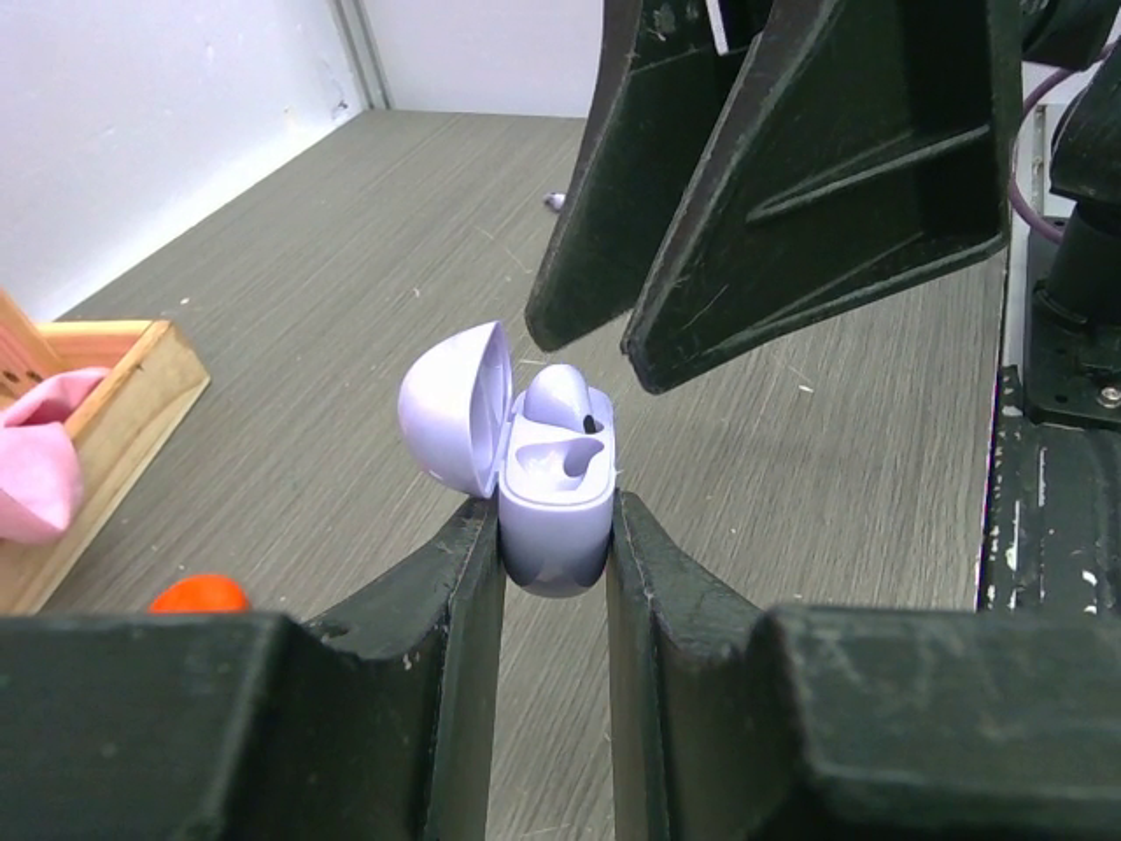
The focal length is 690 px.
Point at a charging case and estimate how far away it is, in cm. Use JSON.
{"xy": [468, 433], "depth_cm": 11.0}
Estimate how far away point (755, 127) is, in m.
0.118
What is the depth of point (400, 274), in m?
0.554
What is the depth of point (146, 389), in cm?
42.9
